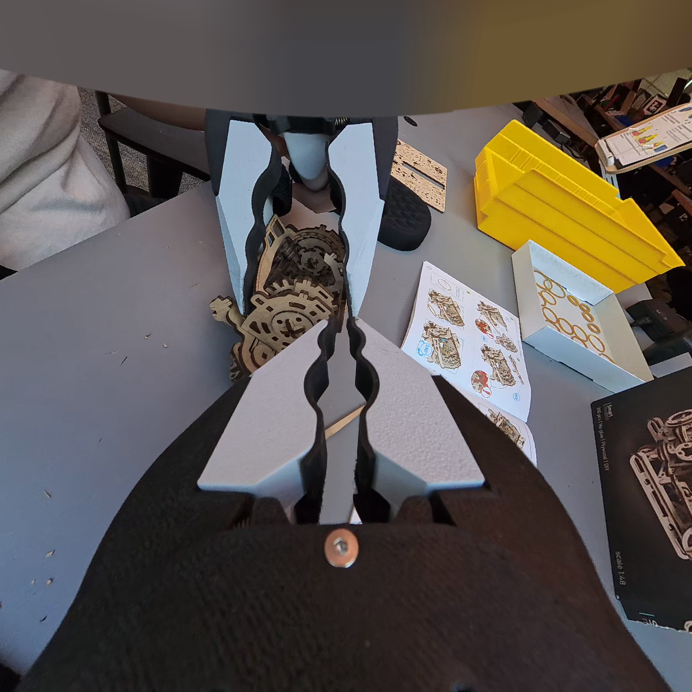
(1) Tell me how far into the scene the spot at (243, 229) sits, measured from the camera. Give it in cm.
Solution: 15.3
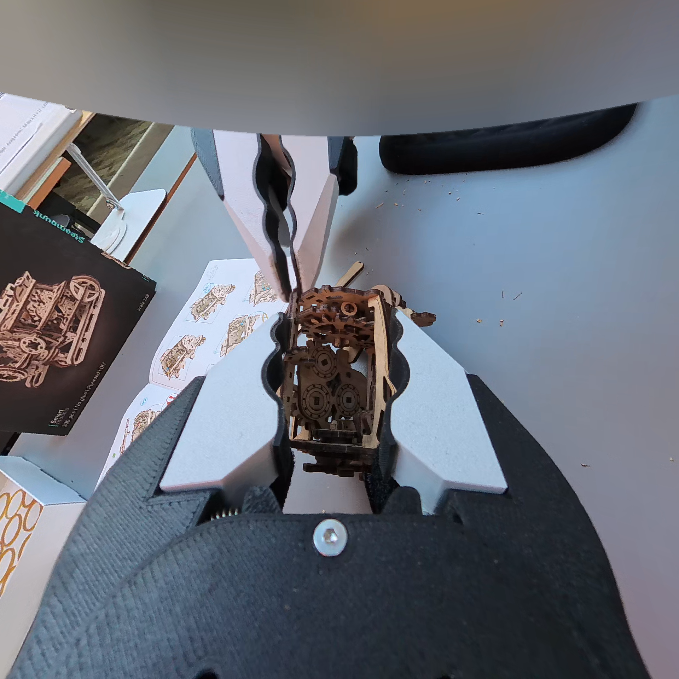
(2) Tell me how far into the scene the spot at (155, 360) sits, measured from the camera. Give it in cm.
Solution: 29.1
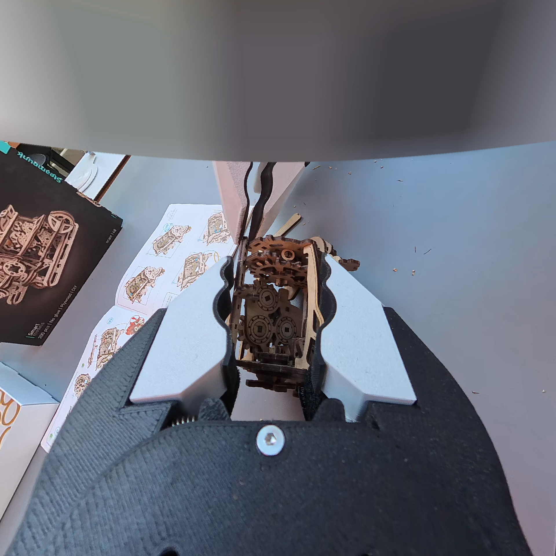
(3) Tell me how far into the scene the spot at (550, 229) sits, measured from the camera. Give it in cm.
Solution: 15.5
